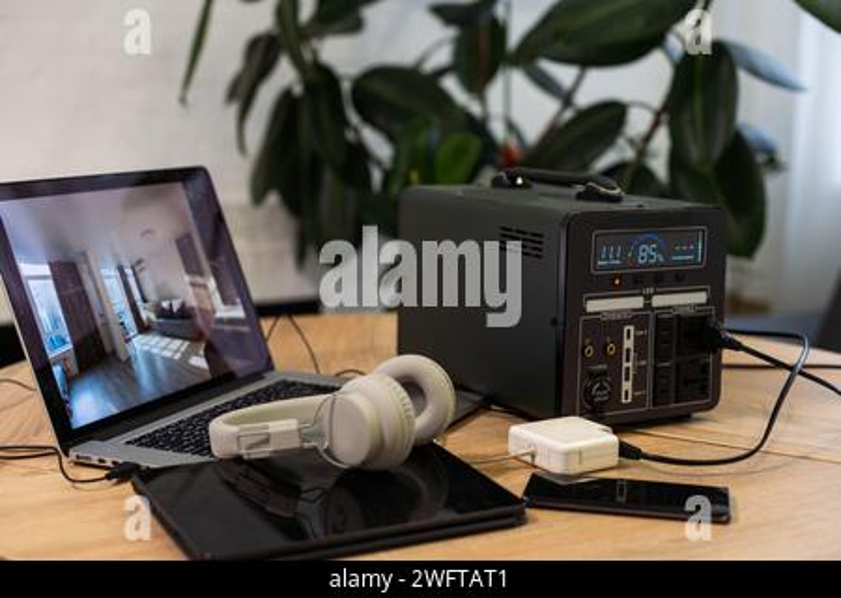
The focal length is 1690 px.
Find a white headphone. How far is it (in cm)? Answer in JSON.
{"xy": [348, 417], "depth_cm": 114.8}
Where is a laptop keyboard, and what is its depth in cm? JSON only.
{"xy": [200, 421], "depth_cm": 131.3}
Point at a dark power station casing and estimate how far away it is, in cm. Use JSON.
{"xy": [570, 307], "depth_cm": 127.1}
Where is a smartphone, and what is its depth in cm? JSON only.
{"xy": [628, 498], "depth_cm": 115.6}
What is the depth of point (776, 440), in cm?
130.9
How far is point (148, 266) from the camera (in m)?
1.364
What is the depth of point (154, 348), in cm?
133.9
